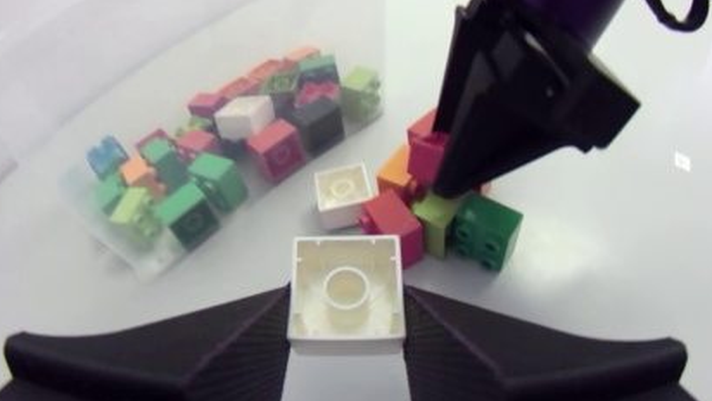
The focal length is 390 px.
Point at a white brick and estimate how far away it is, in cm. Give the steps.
Location: (348, 280)
Opposite edges: (344, 238), (346, 340)
Size in pixels = sqrt((346 - 344)**2 + (340 - 238)**2) = 102 px
True size ~ 2.9 cm
Depth = focal length * true size / size in pixels = 390 * 2.9 / 102 = 11.1 cm
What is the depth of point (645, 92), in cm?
28.1
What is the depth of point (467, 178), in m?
0.173
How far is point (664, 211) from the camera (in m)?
0.198
